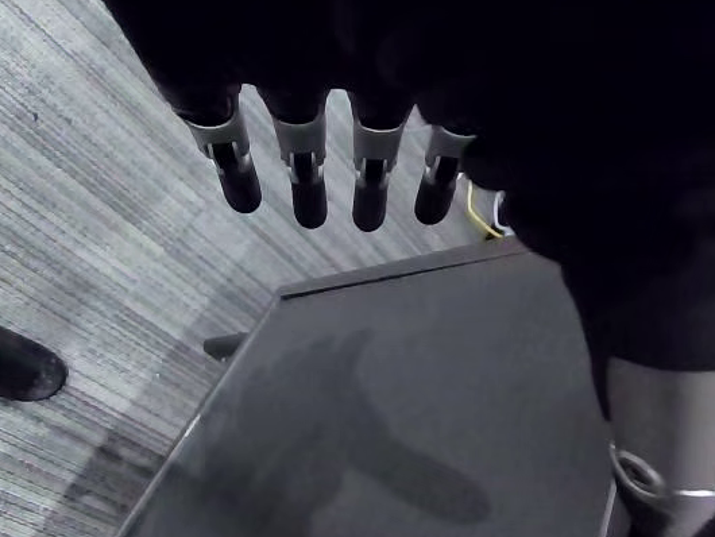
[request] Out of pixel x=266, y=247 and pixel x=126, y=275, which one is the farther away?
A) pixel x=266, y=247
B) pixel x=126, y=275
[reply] A
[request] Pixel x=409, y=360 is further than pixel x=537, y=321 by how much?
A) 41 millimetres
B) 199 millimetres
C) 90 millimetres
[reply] A
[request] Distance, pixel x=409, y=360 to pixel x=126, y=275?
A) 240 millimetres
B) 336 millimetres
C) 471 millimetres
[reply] C
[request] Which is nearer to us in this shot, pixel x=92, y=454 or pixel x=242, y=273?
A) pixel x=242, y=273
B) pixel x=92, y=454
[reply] B
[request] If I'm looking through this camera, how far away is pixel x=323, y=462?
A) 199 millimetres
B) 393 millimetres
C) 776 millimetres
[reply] A
